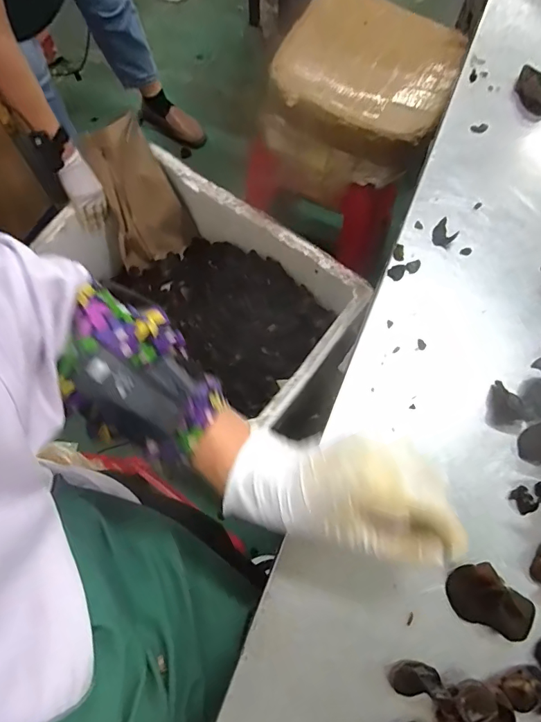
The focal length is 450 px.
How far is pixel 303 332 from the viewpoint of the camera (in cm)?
103.6

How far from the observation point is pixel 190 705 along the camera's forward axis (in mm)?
348

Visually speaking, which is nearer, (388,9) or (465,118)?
(465,118)

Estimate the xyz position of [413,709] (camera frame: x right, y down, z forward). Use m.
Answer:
(0.104, 0.255, 0.310)

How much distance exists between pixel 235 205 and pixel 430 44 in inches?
19.05

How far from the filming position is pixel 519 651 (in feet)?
1.070

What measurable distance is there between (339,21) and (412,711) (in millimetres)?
1047

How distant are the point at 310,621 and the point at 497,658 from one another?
0.478ft

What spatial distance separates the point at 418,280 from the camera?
0.444 metres

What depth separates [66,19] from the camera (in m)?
1.537

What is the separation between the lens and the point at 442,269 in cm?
44.9

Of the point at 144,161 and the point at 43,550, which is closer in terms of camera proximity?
the point at 43,550

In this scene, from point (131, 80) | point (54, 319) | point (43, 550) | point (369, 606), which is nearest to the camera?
point (43, 550)

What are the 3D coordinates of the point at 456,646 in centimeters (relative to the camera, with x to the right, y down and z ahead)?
(14.4, 22.1, 33.0)

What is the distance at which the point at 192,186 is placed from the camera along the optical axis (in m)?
1.102

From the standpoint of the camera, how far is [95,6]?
3.900ft

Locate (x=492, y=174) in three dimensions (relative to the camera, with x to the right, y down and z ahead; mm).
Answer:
(239, -200, 495)

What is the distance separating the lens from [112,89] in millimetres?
1606

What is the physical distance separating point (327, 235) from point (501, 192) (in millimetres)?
931

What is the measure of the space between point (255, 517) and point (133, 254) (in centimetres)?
104.5

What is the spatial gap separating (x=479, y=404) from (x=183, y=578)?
12.04 inches

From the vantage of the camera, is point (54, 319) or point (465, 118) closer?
point (54, 319)

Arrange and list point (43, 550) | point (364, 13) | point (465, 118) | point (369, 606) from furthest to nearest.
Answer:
point (364, 13)
point (465, 118)
point (369, 606)
point (43, 550)
